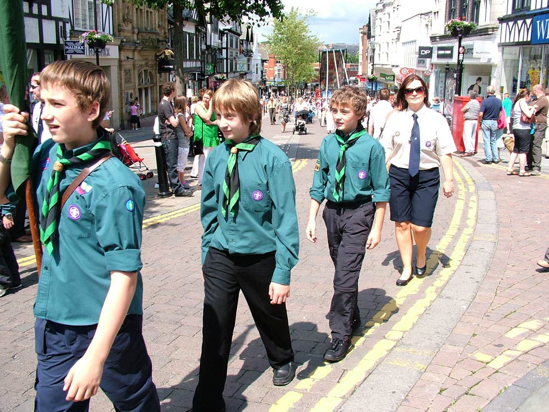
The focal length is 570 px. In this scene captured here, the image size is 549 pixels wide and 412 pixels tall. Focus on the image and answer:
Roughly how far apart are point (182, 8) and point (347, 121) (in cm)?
1399

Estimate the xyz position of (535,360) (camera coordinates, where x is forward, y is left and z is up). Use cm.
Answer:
(420, -193, -115)

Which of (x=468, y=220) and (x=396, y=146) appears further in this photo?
(x=468, y=220)

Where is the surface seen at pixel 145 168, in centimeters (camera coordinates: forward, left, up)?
(1424, 325, 93)

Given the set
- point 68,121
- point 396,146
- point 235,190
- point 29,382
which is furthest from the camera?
point 396,146

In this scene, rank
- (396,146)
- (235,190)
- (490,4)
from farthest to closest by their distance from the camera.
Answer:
(490,4), (396,146), (235,190)

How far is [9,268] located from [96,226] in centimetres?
389

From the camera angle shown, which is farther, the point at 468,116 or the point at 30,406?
the point at 468,116

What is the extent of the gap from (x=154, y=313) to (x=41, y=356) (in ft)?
8.82

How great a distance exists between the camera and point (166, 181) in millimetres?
10734

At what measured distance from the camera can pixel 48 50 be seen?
22.2 metres

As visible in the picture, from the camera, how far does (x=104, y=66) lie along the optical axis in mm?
30250

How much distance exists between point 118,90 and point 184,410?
30.2 metres

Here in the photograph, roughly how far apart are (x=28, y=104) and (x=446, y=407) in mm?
2983

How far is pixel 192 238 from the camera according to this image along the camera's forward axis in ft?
25.7

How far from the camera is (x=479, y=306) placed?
5.28 metres

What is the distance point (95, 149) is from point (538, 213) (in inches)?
332

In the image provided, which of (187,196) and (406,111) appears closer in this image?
(406,111)

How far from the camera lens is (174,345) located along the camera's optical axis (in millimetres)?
4488

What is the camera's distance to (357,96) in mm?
4301

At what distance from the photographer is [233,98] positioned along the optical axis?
3.21m

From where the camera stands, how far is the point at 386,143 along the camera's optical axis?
598 centimetres

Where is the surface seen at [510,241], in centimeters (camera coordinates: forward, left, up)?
(753, -314, -47)
